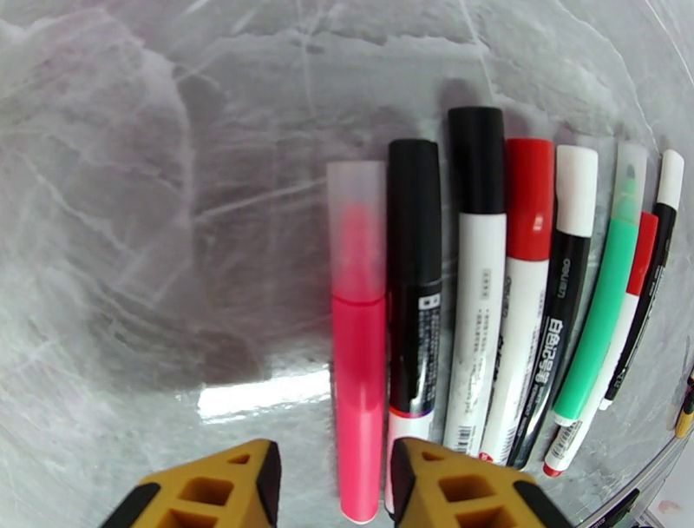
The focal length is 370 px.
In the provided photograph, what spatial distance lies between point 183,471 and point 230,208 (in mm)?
68

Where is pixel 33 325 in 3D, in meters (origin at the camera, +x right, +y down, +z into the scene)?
(-0.104, 0.017, 0.088)

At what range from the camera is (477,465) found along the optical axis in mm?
71

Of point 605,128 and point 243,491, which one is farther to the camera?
point 605,128

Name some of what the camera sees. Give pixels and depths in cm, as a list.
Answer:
- pink highlighter (357, 365): 10.0 cm
- stubby plastic pen caps (475, 156): 9.2 cm

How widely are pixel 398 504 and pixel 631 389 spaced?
0.198 meters

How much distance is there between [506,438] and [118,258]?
0.490ft

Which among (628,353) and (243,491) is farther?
(628,353)

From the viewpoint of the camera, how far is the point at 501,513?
55 millimetres

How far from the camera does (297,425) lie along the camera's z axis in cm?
11.7

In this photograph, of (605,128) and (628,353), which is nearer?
(605,128)

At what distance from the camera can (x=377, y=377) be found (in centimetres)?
10.2

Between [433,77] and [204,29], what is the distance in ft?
0.224

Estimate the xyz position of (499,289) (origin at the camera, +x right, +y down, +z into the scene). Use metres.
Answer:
(0.048, 0.005, 0.102)

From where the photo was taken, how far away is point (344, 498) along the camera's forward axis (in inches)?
4.70

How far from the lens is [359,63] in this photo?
0.294ft

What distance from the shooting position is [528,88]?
0.101 m

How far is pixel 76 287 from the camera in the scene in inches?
3.52
